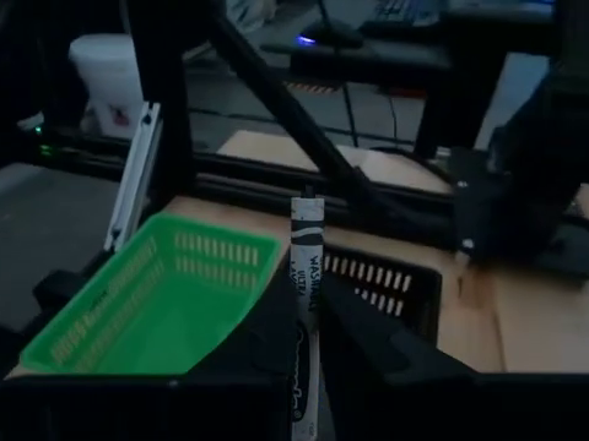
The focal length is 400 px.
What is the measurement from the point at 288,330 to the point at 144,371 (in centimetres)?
24.0

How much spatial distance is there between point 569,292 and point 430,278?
0.158 meters

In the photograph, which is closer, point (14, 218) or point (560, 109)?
point (560, 109)

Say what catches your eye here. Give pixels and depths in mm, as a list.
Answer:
- black tray (383,284): 312 mm
- green tray (158,292): 330 mm

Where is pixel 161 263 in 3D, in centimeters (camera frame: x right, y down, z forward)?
(-11.4, 3.7, 33.5)

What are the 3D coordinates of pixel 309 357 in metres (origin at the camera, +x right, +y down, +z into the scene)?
(0.004, 0.035, 0.104)

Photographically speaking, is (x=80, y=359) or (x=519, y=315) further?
(x=519, y=315)

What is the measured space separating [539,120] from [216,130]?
6.499 ft

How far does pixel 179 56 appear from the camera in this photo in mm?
361

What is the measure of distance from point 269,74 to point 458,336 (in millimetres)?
268

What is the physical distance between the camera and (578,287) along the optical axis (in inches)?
14.32

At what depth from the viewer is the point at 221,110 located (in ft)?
7.469

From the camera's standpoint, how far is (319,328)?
0.097 meters

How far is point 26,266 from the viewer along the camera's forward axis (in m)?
1.170

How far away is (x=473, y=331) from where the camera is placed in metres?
0.320

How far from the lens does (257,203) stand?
1.401 feet

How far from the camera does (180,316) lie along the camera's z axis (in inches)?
12.34

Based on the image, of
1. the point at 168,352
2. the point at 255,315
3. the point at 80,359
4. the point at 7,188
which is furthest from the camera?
the point at 7,188
